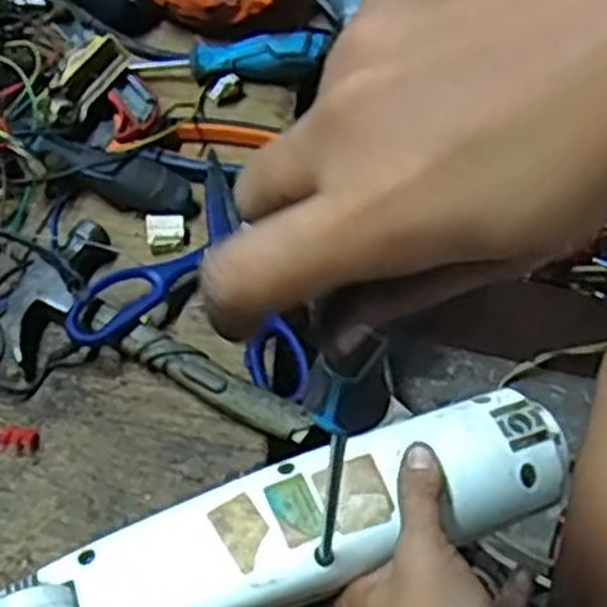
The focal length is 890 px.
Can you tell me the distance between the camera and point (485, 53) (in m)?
0.193

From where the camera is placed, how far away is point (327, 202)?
0.646 feet

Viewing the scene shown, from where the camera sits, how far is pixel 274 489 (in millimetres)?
444

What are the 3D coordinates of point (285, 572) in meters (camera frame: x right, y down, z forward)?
(-0.009, 0.126, 0.426)

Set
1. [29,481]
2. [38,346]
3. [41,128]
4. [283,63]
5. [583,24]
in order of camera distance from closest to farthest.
[583,24], [29,481], [38,346], [41,128], [283,63]

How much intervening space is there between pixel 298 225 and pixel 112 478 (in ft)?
1.119

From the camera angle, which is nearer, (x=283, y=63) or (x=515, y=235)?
(x=515, y=235)

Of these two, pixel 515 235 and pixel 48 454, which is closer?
pixel 515 235

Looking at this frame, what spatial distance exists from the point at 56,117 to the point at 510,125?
0.484 m

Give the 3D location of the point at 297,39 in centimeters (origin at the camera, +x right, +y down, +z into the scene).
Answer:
(-0.5, -20.3, 67.7)

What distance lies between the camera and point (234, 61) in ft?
2.217

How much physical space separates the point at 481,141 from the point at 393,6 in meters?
0.043

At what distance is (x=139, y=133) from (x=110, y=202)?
53mm

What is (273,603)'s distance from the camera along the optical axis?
0.424 metres

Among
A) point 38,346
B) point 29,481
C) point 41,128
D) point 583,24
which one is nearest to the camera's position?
point 583,24

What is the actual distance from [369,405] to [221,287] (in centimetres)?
11.3

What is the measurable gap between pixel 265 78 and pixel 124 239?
0.181 m

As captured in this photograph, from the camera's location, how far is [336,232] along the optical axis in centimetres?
19.6

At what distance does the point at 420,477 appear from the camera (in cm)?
43.0

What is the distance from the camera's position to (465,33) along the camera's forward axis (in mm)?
195

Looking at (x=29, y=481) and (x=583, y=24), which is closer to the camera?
(x=583, y=24)

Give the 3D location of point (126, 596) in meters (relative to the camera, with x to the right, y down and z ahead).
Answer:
(-0.083, 0.137, 0.419)

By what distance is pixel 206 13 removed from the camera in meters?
0.682
